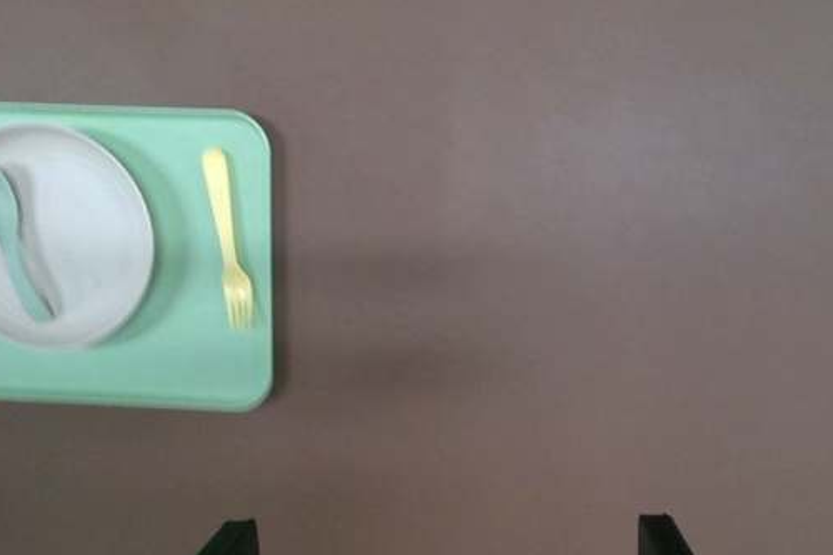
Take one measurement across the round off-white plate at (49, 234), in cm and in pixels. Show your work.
True size ≈ 19.8 cm
Opposite edges: (54, 127), (54, 349)
Size in the image = 349 − 127 = 222 px
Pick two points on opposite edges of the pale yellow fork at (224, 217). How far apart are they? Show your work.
True size ≈ 16.1 cm
Opposite edges: (212, 147), (244, 327)
Size in the image = √((244 − 212)² + (327 − 147)²) = 183 px
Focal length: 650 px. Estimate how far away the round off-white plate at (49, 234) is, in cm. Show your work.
Depth = focal length × true size ÷ size in the image = 650 × 19.8 ÷ 222 = 58.0 cm
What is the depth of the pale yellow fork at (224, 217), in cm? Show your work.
Depth = focal length × true size ÷ size in the image = 650 × 16.1 ÷ 183 = 57.2 cm
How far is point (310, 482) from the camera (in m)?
0.60
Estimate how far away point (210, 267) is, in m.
0.58
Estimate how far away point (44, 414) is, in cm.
60.6
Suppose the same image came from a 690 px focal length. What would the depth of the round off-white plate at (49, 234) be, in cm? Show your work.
Depth = focal length × true size ÷ size in the image = 690 × 19.8 ÷ 222 = 61.5 cm
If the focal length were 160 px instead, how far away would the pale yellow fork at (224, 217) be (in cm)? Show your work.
Depth = focal length × true size ÷ size in the image = 160 × 16.1 ÷ 183 = 14.1 cm
